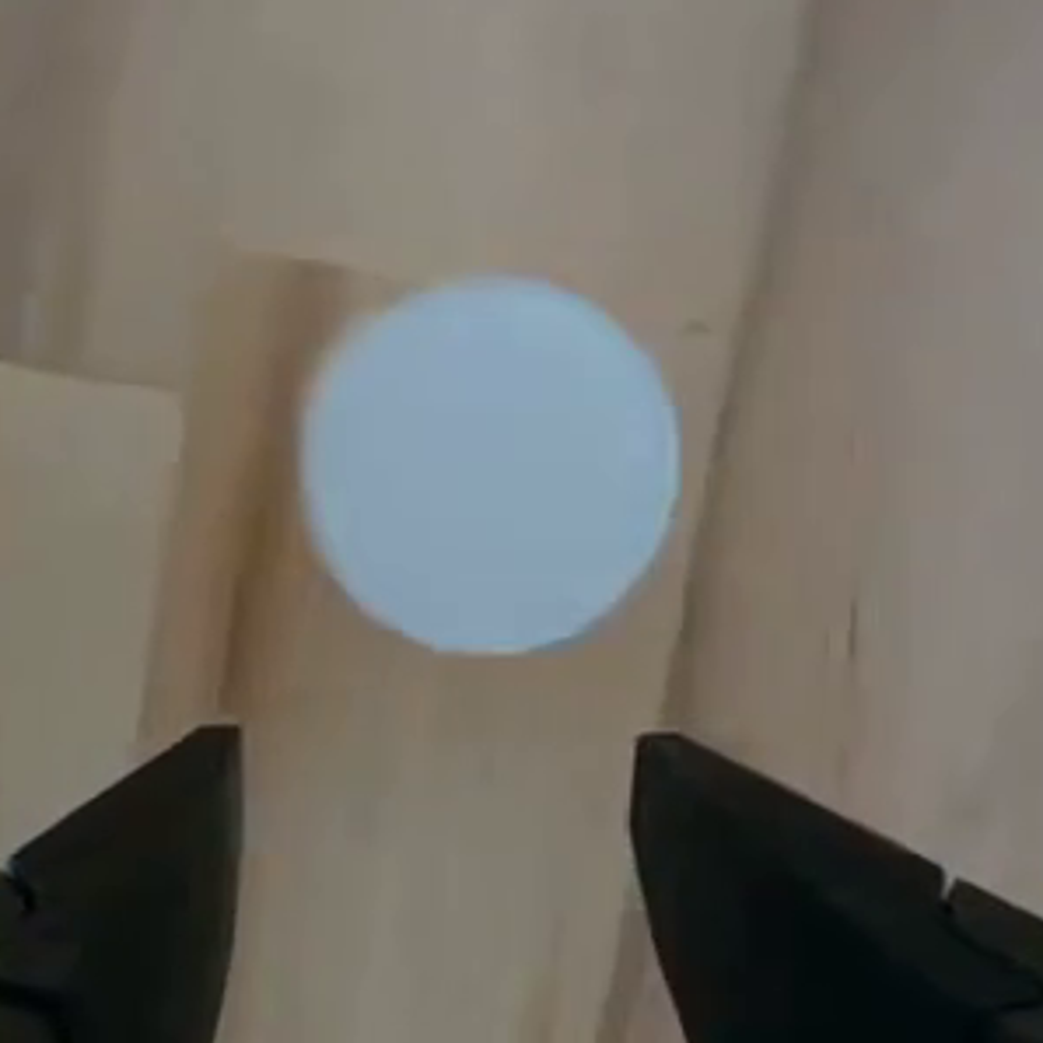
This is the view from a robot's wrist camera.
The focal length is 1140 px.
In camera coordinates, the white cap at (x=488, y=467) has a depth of 14 cm.
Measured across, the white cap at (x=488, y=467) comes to 5 cm.
